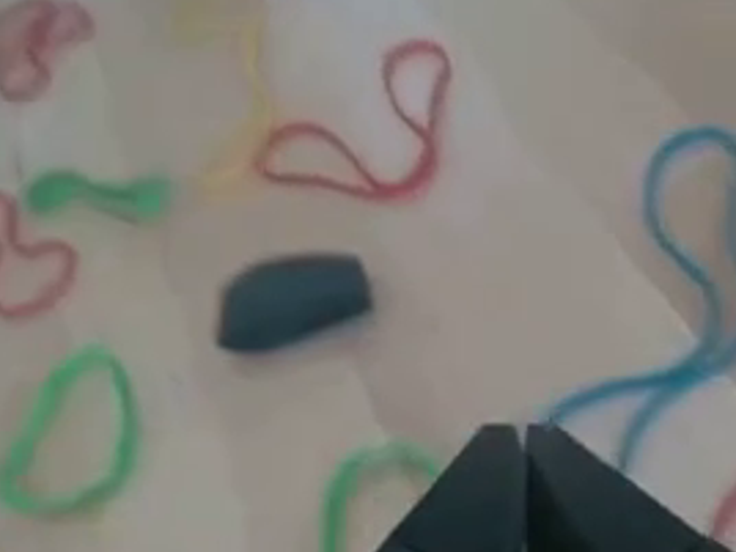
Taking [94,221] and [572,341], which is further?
[94,221]

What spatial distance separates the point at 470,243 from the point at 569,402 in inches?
2.81

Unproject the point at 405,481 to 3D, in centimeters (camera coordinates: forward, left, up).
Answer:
(25.9, -1.1, -6.0)

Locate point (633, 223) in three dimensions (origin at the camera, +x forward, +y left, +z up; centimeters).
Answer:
(28.2, -8.5, 1.7)

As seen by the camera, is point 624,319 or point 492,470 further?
point 624,319

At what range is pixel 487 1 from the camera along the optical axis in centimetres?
37.1

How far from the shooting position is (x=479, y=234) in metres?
0.303

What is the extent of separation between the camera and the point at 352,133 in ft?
1.165

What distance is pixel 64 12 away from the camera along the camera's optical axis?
49.1 centimetres

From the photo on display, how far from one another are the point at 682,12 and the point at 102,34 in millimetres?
284

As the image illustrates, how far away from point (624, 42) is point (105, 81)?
244 millimetres

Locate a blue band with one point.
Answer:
(693, 267)

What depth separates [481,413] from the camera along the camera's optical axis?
263 mm

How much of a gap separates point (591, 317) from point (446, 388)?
0.049 meters

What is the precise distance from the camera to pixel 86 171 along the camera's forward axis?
15.87 inches

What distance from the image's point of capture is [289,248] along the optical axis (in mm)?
331

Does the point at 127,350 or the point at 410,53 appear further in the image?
the point at 410,53

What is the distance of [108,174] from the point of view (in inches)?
15.59
